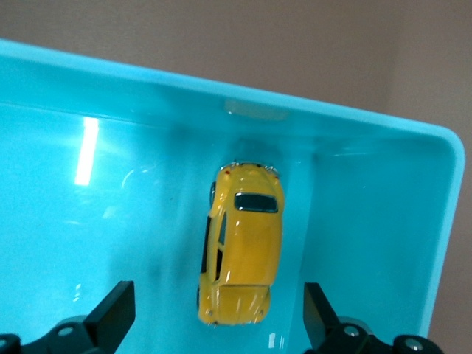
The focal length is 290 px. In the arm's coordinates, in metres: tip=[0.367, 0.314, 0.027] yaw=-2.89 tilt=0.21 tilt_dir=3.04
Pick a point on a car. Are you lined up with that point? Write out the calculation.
Car: at (241, 255)
Spot straight below the gripper: (220, 288)
Gap right in the image ≈ 0.010 m
Gap up in the image ≈ 0.024 m
Image right, in the arm's axes = (cos(yaw), sin(yaw)) = (cos(-2.89), sin(-2.89)) = (-0.969, -0.249)
Image up, in the arm's axes = (-sin(yaw), cos(yaw)) = (0.249, -0.969)
Move = gap right * image right + gap up * image up = 0.010 * (-0.969, -0.249) + 0.024 * (0.249, -0.969) = (-0.004, -0.026) m
Target = tip + move = (0.367, 0.314) + (-0.004, -0.026) = (0.363, 0.288) m
Length of the move = sqrt((-0.004)^2 + (-0.026)^2) = 0.026 m
Lined up (within 0.02 m)? 0.026 >= 0.02, so no
